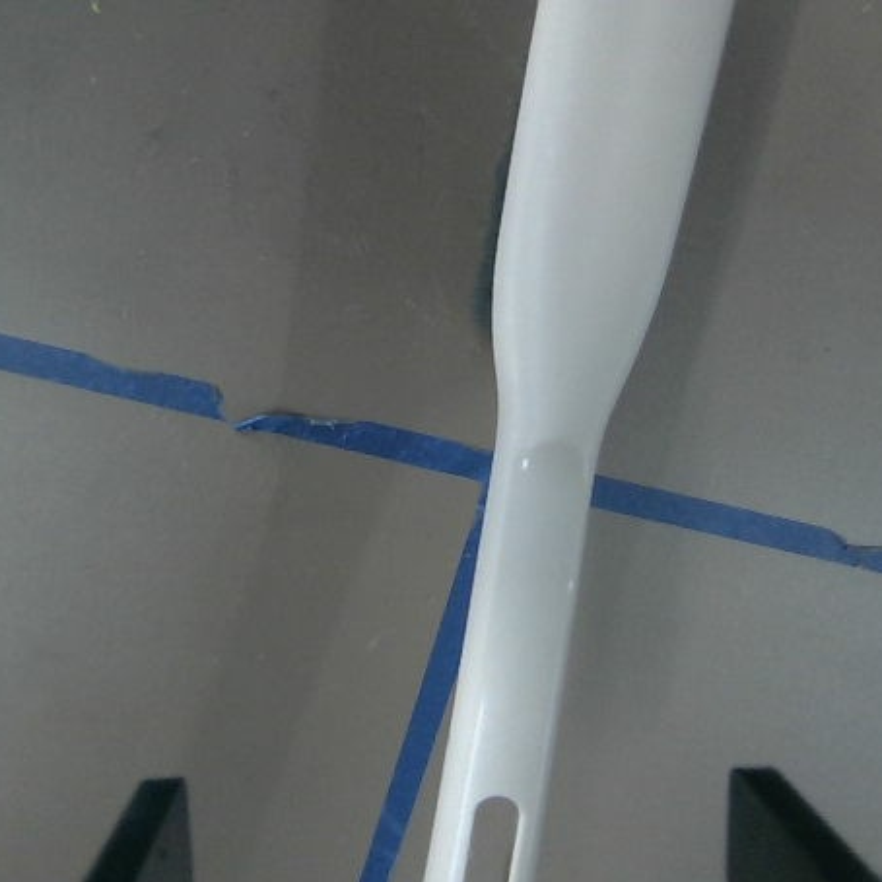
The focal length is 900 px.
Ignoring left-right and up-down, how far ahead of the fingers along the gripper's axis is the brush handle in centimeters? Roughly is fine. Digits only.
4
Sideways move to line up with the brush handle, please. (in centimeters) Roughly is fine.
right 4
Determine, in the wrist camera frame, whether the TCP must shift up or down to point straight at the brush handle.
up
